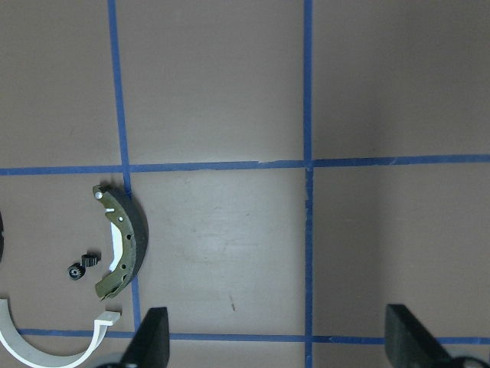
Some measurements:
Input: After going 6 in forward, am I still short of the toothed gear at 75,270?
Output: yep
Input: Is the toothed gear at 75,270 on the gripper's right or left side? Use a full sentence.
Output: In this image, the toothed gear at 75,270 sits on the gripper's left.
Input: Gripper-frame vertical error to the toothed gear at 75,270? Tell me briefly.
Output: It's 3.9 in down in the gripper's frame.
